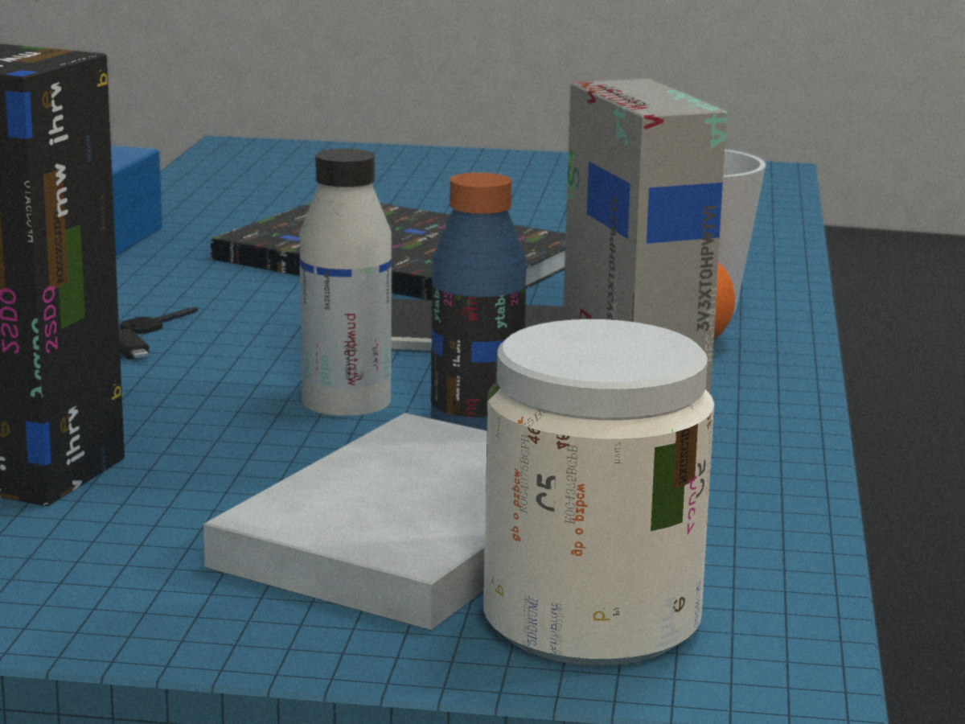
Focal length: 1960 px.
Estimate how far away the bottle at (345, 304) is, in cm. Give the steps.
Real span ≈ 13.6 cm
Edges: (345, 149), (345, 415)
Span in pixels = 415 - 149 = 266 px
Depth = focal length * real span / span in pixels = 1960 * 13.6 / 266 = 100.2 cm
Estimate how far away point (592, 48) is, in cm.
394.3
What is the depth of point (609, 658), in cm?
74.3
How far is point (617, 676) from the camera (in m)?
0.743
